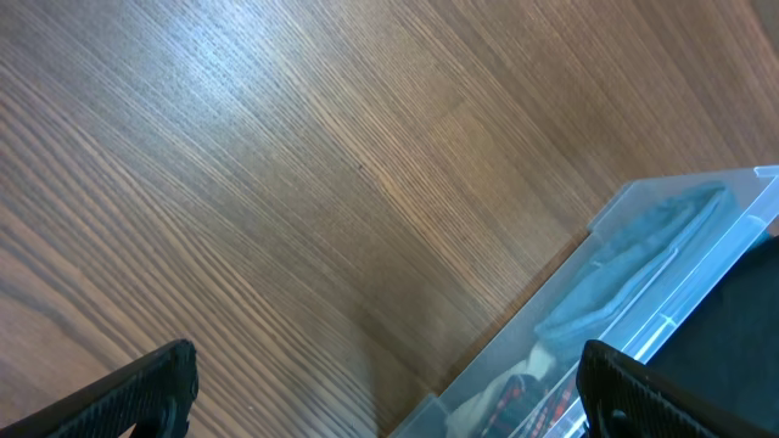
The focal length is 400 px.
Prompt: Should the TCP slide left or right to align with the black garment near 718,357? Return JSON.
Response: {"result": "right"}

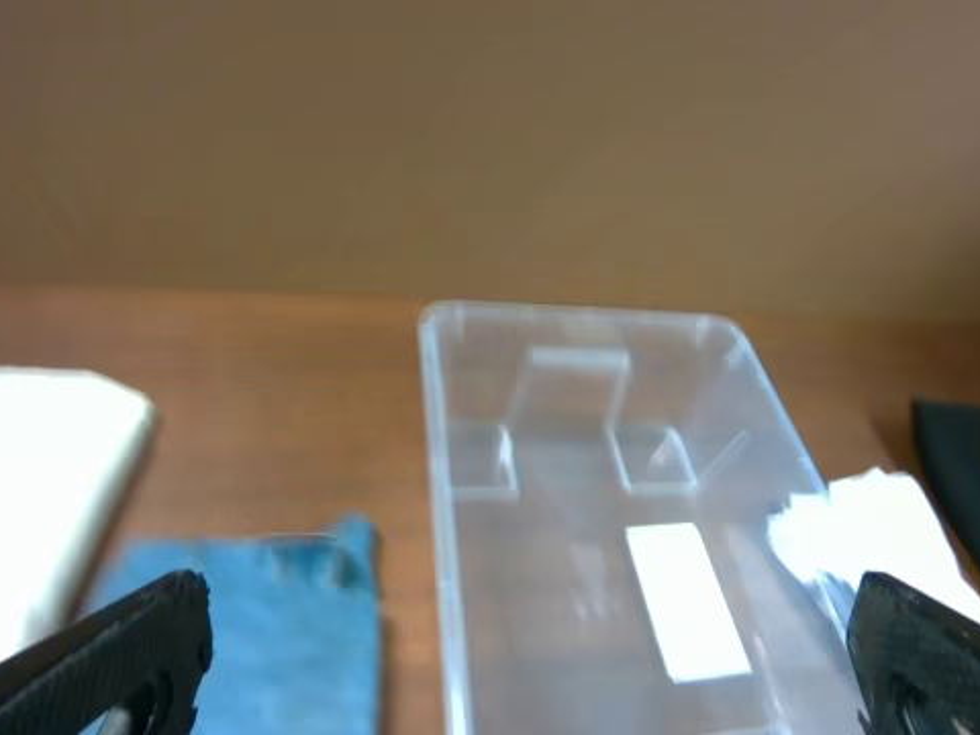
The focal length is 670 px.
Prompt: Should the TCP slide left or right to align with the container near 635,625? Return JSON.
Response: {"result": "right"}

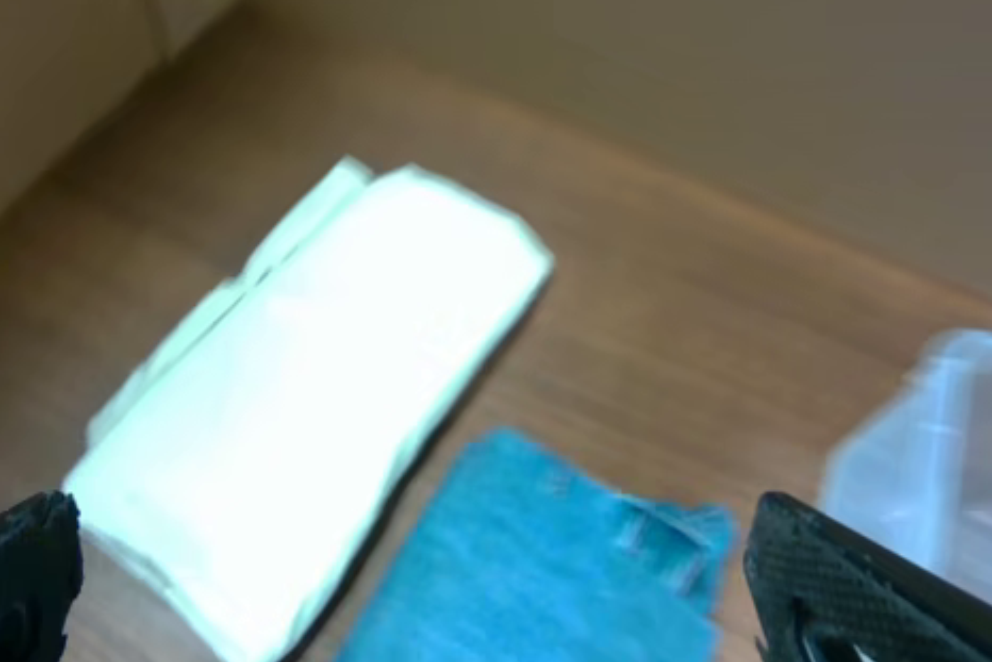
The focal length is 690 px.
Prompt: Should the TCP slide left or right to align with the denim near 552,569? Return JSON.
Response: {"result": "right"}

